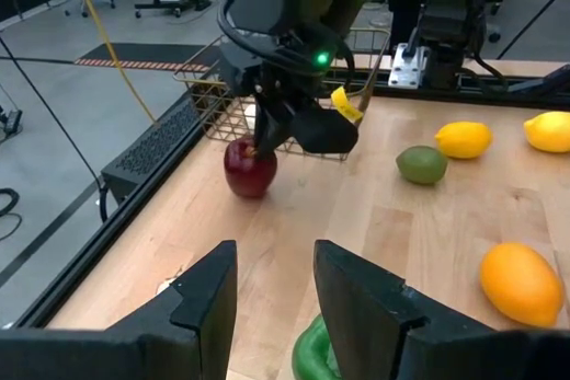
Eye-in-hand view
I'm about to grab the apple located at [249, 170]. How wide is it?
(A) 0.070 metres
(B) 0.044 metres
A
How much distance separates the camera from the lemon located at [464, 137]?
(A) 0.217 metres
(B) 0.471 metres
B
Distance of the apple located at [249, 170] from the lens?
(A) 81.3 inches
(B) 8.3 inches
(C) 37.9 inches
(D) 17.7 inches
D
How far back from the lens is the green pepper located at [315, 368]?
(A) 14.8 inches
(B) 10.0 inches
B
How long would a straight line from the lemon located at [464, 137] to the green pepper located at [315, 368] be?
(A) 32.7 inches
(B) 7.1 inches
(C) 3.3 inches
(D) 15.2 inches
D
